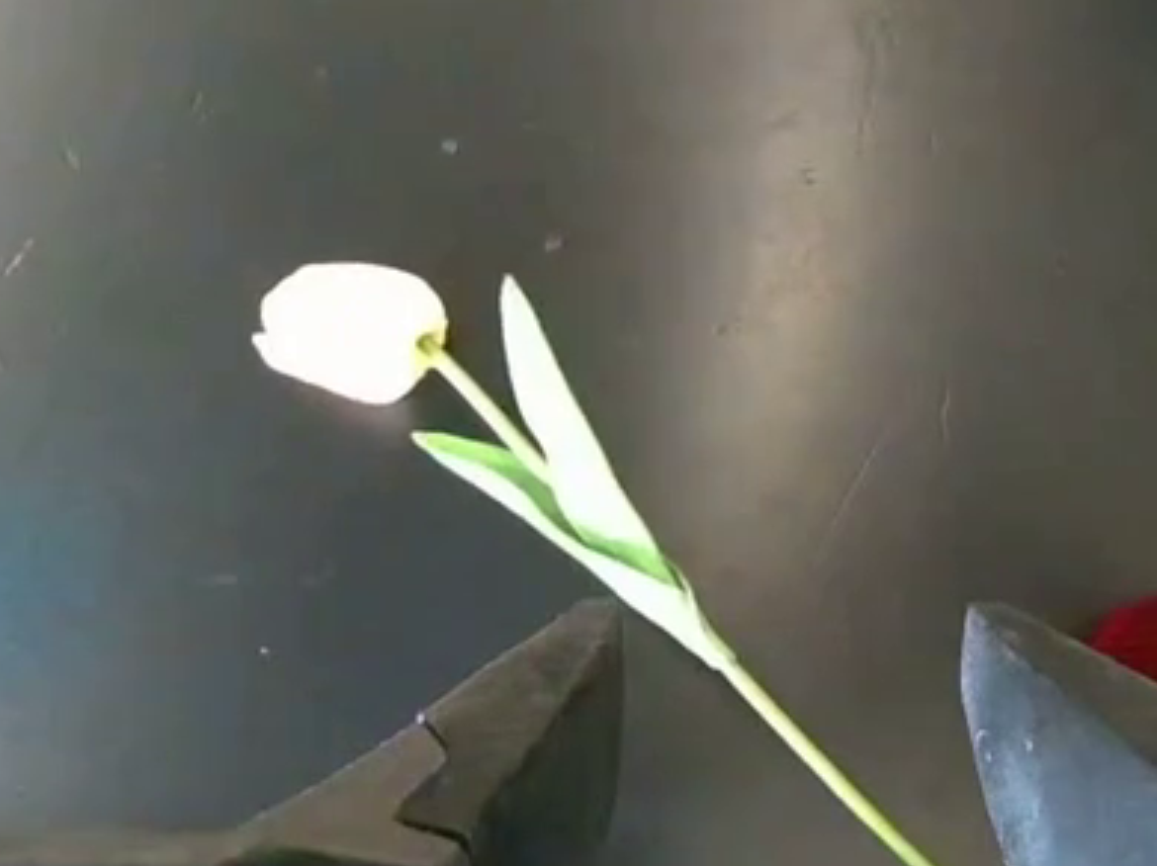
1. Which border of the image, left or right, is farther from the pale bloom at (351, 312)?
right
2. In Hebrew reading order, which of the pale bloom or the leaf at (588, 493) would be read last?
the pale bloom
